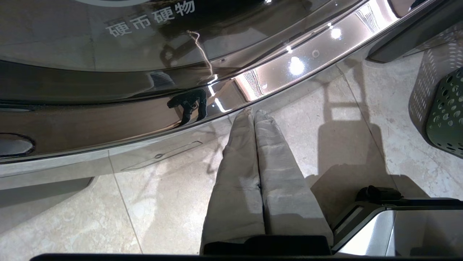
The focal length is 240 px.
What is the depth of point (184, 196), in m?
0.61
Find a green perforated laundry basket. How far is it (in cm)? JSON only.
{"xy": [444, 125], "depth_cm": 56.5}
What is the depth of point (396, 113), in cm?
64.3
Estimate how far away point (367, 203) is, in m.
0.41
